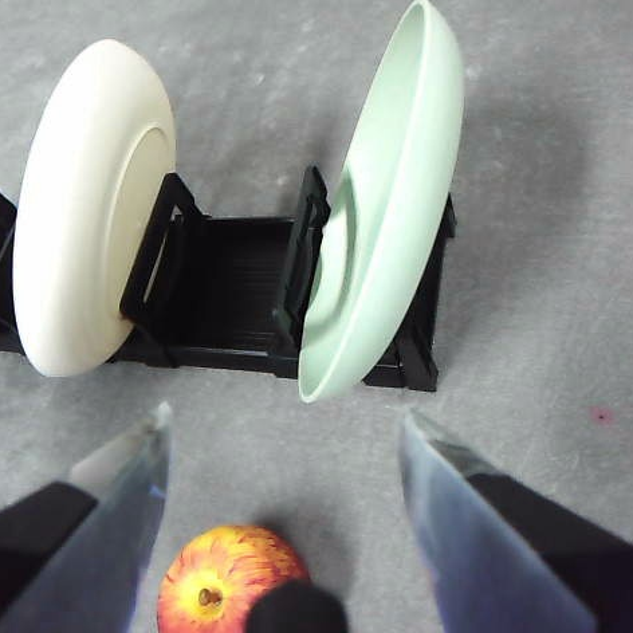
<question>Looking through the gripper camera, what's the vertical distance between the gripper's aim line and the apple at (229, 580), in cm? Answer in a sentence.</question>
<answer>Viewed through the wrist-mounted camera, the apple at (229, 580) is displaced vertically from the gripper's boresight by 14.3 centimetres down.</answer>
<question>How far must the arm move sideways so the gripper is aligned with the apple at (229, 580), in cm? Answer in a sentence.</question>
<answer>The sideways correction needed to align the end effector with the apple at (229, 580) is 2.6 centimetres left.</answer>
<question>Robot, how far forward along the gripper's pointing direction is the apple at (229, 580) from your fingertips, in cm? Answer in a sentence.</question>
<answer>Along the tool axis, the apple at (229, 580) sits beyond the tool tip by 9.8 centimetres.</answer>
